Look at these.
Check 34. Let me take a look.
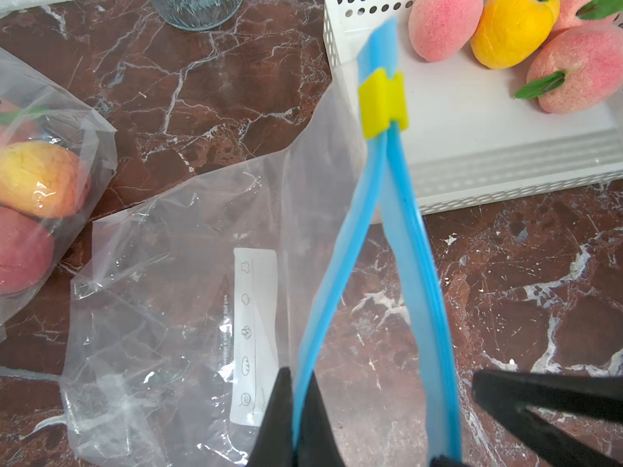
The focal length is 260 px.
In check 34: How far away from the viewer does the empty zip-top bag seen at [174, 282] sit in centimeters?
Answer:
About 25.3 centimetres.
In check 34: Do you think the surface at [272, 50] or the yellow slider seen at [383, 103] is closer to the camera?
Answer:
The yellow slider seen at [383, 103].
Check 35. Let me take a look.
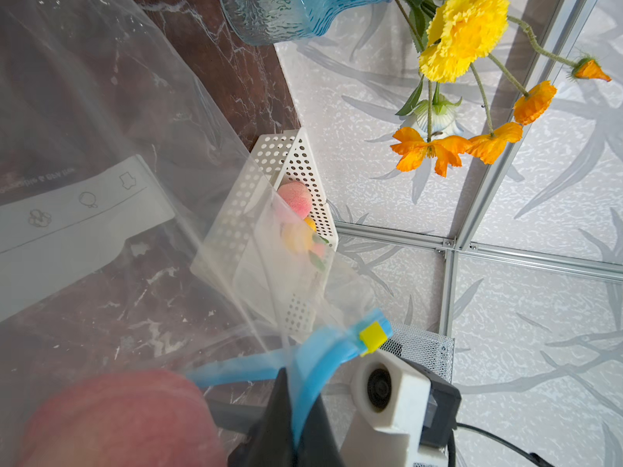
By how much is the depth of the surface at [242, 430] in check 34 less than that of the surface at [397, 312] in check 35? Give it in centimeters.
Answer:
56.5 centimetres.
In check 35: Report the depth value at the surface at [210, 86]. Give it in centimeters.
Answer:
About 32.1 centimetres.
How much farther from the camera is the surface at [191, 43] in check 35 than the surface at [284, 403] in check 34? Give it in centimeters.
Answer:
21.0 centimetres.
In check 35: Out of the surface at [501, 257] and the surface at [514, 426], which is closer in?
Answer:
The surface at [514, 426].
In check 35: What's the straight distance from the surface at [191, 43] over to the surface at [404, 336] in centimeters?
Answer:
About 70.4 centimetres.
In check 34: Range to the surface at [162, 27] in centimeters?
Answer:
About 32.4 centimetres.
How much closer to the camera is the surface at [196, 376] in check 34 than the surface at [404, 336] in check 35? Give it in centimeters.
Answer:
45.1 centimetres.
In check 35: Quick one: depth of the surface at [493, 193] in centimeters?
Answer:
About 57.6 centimetres.
